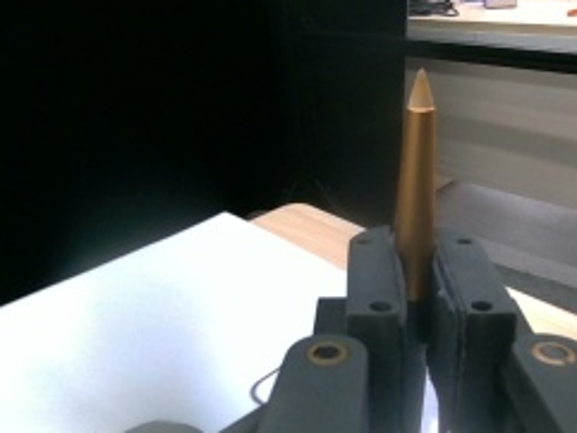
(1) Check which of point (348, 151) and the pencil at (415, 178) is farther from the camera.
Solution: It's point (348, 151).
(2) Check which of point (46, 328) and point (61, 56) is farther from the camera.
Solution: It's point (61, 56).
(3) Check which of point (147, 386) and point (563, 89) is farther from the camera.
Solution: It's point (563, 89).
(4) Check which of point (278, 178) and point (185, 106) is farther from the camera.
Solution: It's point (278, 178).
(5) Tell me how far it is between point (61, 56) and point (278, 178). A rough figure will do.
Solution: Estimated: 0.7 m.
